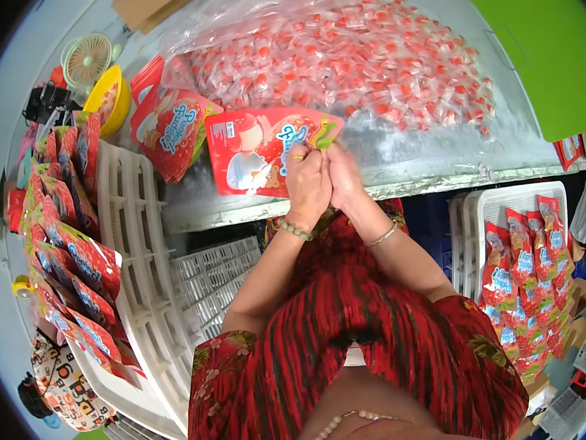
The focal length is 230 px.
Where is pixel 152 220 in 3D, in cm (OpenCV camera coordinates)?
(-27.5, 0.2, 38.1)

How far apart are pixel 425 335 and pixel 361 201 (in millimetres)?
184

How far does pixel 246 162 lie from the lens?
374 mm

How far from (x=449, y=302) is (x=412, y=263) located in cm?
7.6

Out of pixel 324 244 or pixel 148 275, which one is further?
pixel 324 244

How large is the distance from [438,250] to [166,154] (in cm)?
76.3

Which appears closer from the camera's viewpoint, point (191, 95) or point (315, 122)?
point (315, 122)

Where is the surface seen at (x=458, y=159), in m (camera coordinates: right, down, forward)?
(0.319, -0.119, 0.343)

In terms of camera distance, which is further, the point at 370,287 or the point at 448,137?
the point at 448,137

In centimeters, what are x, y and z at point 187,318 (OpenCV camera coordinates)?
(-25.3, 22.9, 45.6)

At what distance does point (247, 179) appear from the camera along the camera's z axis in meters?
0.40

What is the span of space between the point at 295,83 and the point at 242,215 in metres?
0.26

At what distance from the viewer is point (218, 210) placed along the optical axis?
1.390ft

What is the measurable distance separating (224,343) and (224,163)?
0.913 feet

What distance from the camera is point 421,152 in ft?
1.17

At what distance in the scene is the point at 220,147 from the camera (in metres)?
0.34

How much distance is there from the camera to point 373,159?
14.67 inches

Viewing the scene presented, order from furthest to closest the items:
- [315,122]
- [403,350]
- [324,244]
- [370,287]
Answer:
1. [324,244]
2. [315,122]
3. [370,287]
4. [403,350]

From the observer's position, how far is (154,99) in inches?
15.14

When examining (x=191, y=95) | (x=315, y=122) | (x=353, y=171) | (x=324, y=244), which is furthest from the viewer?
(x=324, y=244)

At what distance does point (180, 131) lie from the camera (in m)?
0.38

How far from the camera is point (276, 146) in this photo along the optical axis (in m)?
0.36

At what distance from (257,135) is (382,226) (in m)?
0.23
